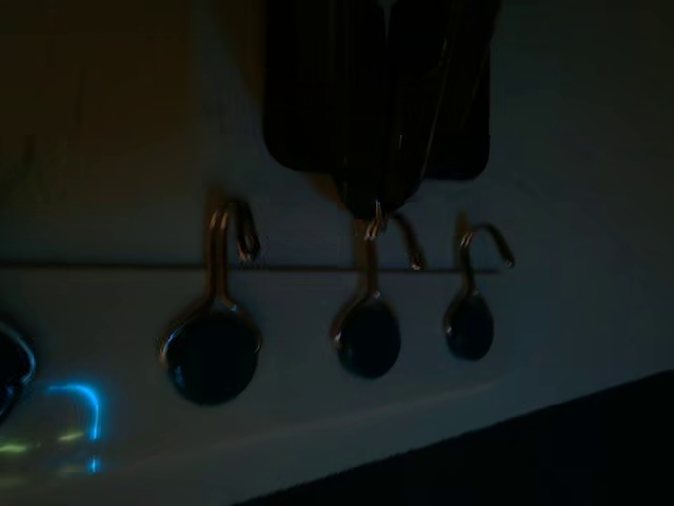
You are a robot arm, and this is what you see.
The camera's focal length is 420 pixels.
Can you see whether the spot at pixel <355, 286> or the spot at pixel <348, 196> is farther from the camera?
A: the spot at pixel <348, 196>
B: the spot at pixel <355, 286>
B: the spot at pixel <355, 286>
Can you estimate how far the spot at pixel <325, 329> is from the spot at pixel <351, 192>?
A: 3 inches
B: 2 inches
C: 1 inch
B: 2 inches
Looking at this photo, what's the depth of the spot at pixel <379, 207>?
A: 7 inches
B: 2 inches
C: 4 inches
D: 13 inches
C: 4 inches
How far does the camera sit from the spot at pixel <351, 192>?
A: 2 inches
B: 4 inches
B: 4 inches
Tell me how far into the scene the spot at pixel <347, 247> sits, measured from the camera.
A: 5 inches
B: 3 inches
A: 5 inches
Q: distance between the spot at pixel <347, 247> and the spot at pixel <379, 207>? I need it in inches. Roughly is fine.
1 inch.
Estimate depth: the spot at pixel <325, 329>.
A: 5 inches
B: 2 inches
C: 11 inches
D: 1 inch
A: 5 inches
